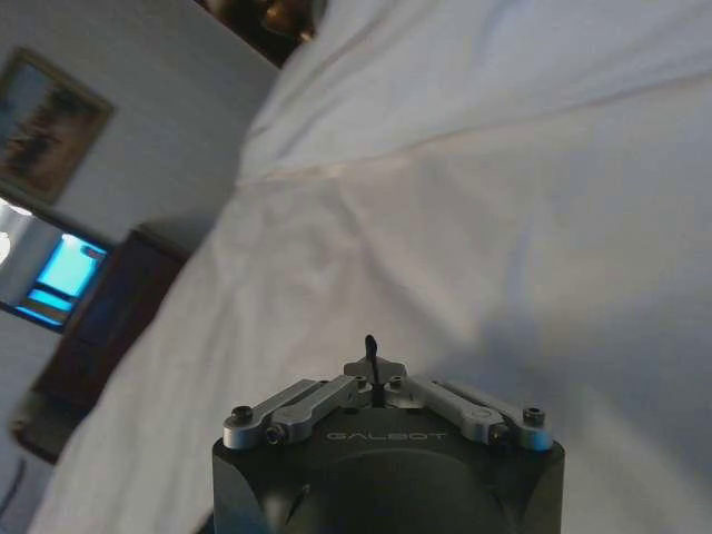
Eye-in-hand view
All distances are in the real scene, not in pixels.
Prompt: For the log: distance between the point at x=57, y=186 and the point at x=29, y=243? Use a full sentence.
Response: distance from the point at x=57, y=186 to the point at x=29, y=243 is roughly 0.412 m

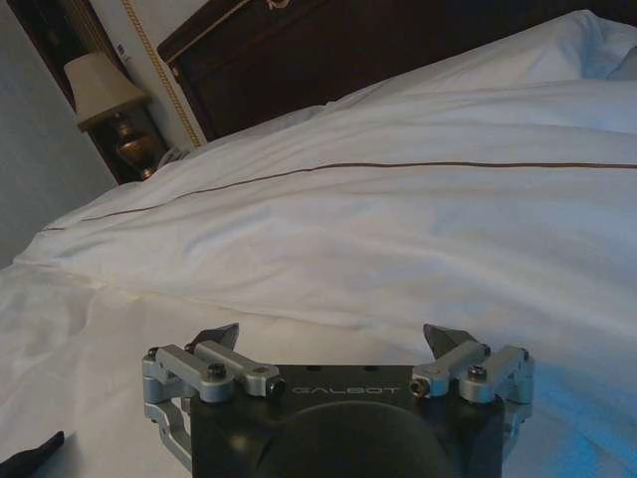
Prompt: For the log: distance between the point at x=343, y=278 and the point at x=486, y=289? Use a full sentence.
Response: distance from the point at x=343, y=278 to the point at x=486, y=289 is roughly 0.096 m

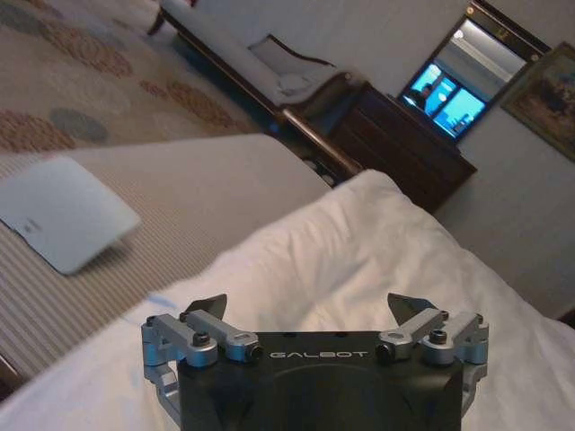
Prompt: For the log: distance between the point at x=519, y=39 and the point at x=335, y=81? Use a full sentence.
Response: distance from the point at x=519, y=39 to the point at x=335, y=81 is roughly 1.515 m

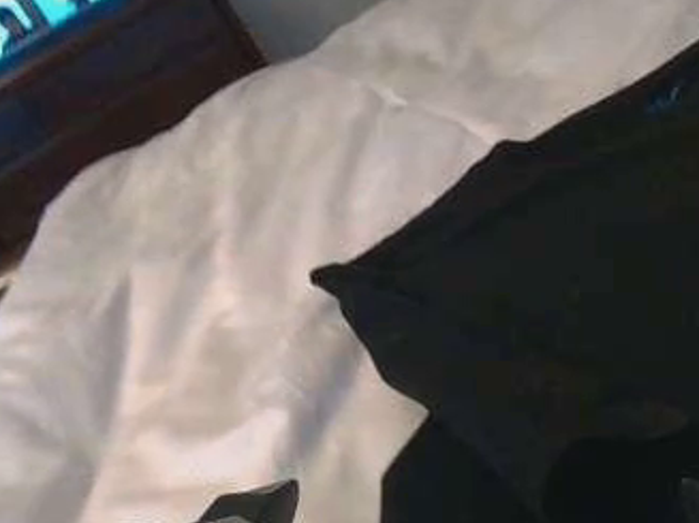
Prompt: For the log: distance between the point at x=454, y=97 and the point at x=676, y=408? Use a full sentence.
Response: distance from the point at x=454, y=97 to the point at x=676, y=408 is roughly 0.454 m

